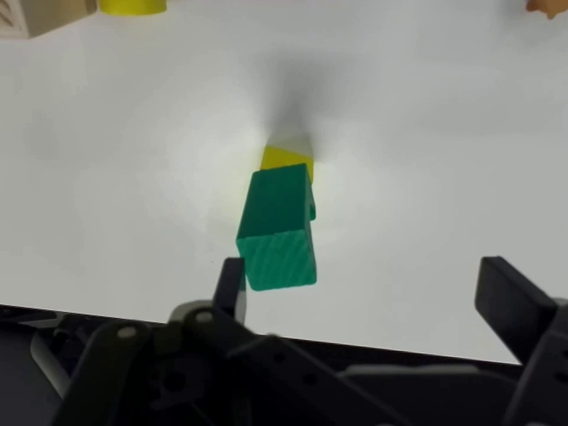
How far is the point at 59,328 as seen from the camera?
1.180 metres

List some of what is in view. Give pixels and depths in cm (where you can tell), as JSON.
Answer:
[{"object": "yellow cylinder", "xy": [133, 5]}, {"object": "yellow block", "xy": [288, 157], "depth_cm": 24.5}, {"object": "green notched block", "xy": [278, 260], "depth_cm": 18.2}]

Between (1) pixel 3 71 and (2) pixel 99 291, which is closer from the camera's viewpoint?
(1) pixel 3 71

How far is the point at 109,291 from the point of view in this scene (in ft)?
1.046

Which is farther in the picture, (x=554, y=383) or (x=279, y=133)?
(x=279, y=133)

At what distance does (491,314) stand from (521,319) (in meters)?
0.018

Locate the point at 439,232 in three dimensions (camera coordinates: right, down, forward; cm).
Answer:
(9.9, 1.3, 27.7)

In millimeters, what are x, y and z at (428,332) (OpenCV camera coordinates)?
(108, 89, 323)

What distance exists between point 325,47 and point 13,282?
0.277 metres

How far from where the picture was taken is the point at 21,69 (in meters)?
0.234

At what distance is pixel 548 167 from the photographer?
0.816 feet

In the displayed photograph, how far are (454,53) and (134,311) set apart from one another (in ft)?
0.904

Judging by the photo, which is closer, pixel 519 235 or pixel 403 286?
pixel 519 235

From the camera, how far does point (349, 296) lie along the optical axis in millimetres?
309

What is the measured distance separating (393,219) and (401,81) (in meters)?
0.086

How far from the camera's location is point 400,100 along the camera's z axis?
23.2 centimetres

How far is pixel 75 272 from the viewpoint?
1.020 feet

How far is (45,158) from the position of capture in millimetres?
263
